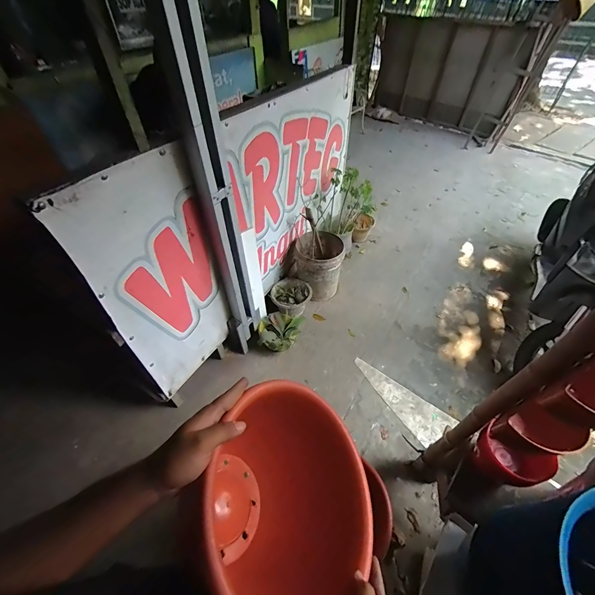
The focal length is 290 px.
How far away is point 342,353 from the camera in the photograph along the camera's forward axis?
1.696 m

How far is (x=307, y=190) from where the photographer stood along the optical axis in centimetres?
173.2

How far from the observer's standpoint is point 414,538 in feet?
3.685

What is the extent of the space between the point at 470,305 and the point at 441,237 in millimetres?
725

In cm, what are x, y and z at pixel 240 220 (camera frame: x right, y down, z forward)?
(-24.7, -33.3, 127.4)

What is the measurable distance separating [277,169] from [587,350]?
128.5cm

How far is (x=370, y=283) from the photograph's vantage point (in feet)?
6.739

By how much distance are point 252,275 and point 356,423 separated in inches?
34.16

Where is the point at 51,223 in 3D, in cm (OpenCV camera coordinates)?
(-56.5, -17.1, 67.5)

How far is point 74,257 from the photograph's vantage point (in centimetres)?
75.8

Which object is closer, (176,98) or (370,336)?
(176,98)

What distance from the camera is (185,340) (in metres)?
1.263

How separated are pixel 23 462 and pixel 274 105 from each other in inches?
67.42

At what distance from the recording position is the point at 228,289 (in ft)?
4.526

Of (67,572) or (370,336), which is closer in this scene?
(67,572)

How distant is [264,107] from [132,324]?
98.3 centimetres

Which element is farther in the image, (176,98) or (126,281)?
(126,281)

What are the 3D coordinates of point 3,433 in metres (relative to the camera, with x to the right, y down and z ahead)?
(-1.013, 0.469, 1.014)

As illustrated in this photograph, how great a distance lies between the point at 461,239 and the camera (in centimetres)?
237.2

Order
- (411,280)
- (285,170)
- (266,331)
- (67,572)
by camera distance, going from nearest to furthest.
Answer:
(67,572)
(285,170)
(266,331)
(411,280)

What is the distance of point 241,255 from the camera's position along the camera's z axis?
4.284ft

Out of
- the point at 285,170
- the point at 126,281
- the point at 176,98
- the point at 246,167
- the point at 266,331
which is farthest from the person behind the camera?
the point at 266,331

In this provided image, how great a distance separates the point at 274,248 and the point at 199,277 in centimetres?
55.8
